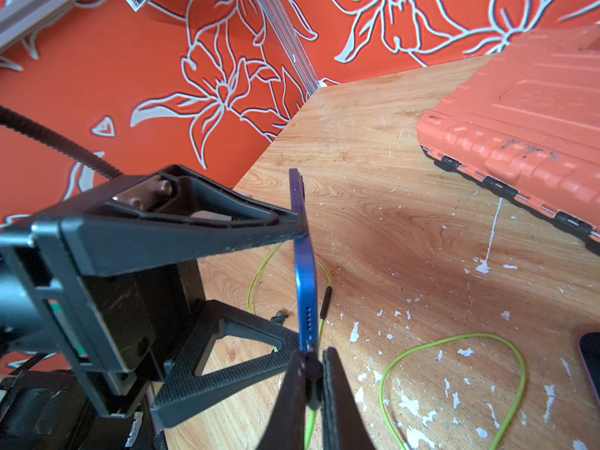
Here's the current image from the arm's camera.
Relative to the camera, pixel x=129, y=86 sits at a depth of 52.0 centimetres.
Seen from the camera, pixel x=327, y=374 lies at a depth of 8.2 centimetres.
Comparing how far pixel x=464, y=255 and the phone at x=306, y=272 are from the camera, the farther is pixel x=464, y=255.
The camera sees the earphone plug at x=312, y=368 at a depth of 8.9 centimetres.
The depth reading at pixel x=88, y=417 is 32.7 centimetres.
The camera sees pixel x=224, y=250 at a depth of 10.4 centimetres.
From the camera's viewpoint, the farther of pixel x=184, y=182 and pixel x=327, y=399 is pixel x=184, y=182.
